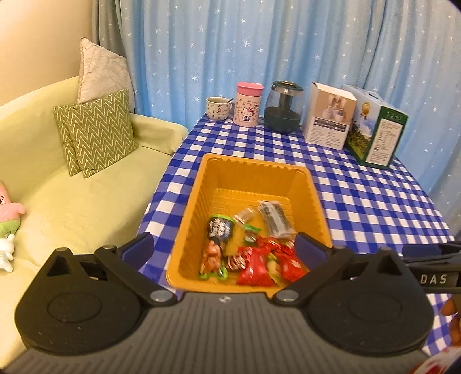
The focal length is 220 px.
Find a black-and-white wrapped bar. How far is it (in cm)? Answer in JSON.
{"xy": [274, 220], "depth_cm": 36.1}
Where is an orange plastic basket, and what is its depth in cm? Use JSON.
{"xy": [251, 164], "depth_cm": 41.9}
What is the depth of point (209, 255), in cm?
30.0
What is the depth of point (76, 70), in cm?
100.6
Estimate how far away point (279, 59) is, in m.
0.812
